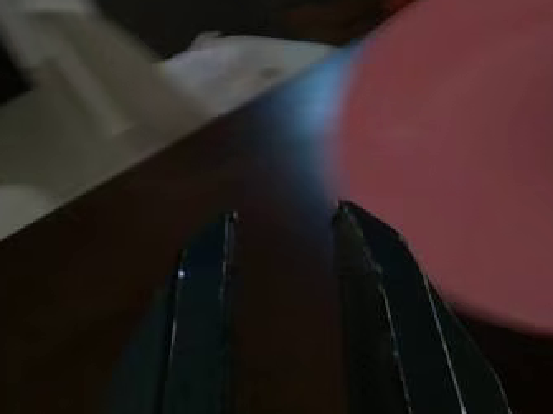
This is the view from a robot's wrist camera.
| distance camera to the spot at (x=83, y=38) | 95.7 cm. |
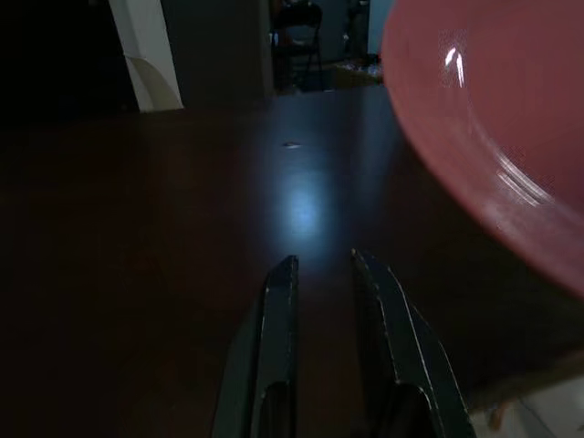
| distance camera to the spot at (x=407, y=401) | 6.6 cm. |
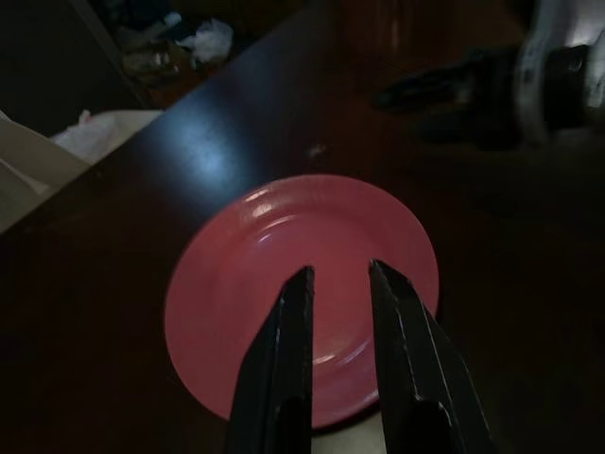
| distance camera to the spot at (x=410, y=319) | 8.1 cm. |
